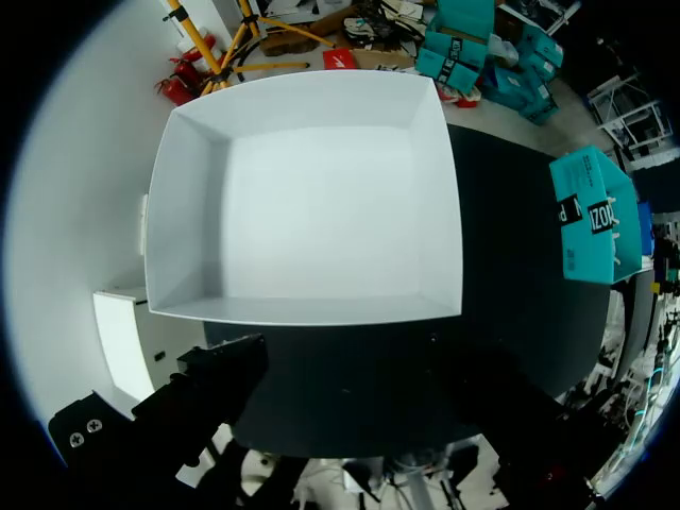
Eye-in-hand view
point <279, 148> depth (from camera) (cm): 34.1
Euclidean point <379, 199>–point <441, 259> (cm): 14.6
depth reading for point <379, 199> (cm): 34.3
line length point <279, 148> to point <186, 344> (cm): 129.7
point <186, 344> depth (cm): 103.2
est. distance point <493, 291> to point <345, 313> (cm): 29.1
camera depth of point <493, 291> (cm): 34.6
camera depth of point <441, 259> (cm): 25.1
